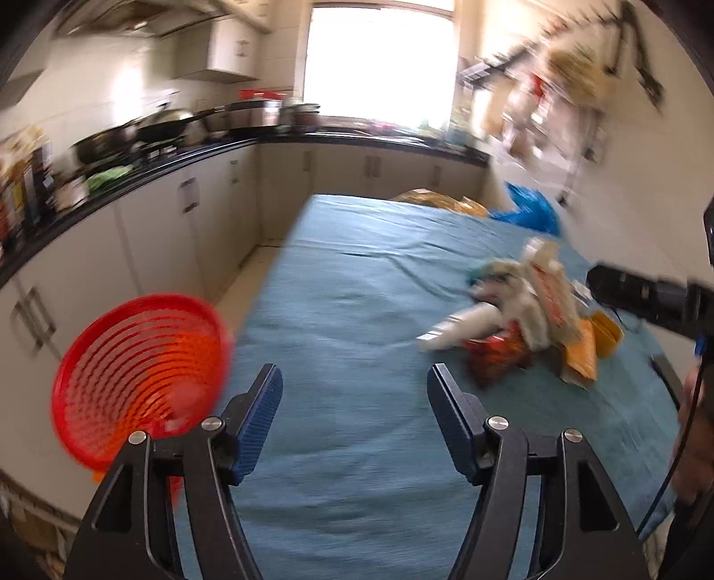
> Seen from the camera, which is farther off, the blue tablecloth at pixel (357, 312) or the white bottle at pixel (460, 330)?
the blue tablecloth
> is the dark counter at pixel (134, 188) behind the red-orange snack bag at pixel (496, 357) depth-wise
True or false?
true
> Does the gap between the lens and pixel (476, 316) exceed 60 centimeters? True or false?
false
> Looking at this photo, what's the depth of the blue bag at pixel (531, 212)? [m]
0.83 meters
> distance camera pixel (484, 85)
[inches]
50 inches
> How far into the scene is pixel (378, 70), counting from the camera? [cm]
159 centimeters
